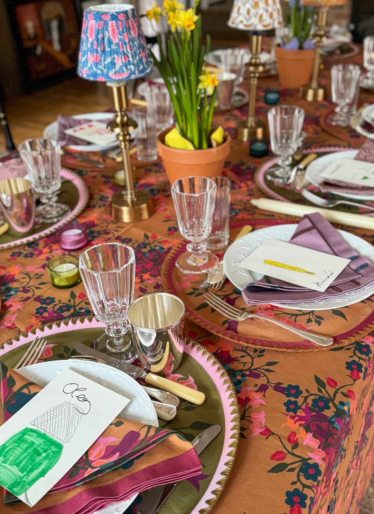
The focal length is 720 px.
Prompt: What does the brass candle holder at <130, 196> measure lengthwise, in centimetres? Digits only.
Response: 24.7

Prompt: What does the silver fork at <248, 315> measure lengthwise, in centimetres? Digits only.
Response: 18.8

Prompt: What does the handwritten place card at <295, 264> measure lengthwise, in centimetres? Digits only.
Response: 14.0

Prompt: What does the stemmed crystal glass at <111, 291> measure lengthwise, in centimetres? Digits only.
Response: 15.4

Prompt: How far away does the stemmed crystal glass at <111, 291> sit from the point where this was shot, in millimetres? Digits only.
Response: 941

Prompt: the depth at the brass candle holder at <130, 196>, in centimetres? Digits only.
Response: 129.0

